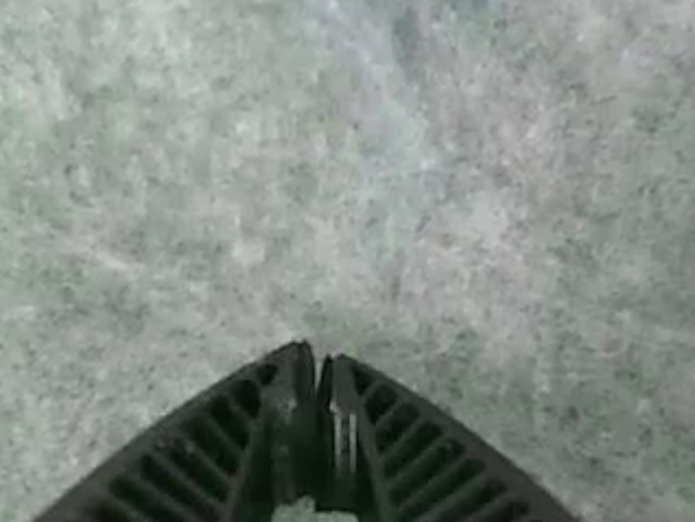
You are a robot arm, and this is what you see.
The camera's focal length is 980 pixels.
Between point (377,518) and point (564,92), how much farther out is the latter? No need to be exact.
Answer:
roughly 0.04 meters
Not the pixel distance, the real one: how far is point (256,413) from point (123,348)? No need to be exact.
Answer:
roughly 0.02 meters
How far is point (377,518) away from point (31,180)? No need to be exact.
Answer:
roughly 0.06 meters
Depth reading at point (51,149)? No need to be exact.
Answer:
roughly 0.13 meters
How far does point (31,180) lie from the point of view of this shot? No need to be exact.
Answer:
roughly 0.13 meters
Point (256,413): more than 0.07 meters from the lens or not? Answer yes or no.
Answer:
yes
Point (123,348) — depth? No need to be exact.
Answer:
roughly 0.13 meters
I'd like the distance from the camera to point (254,400). No need to be exact.
Answer:
roughly 0.12 meters
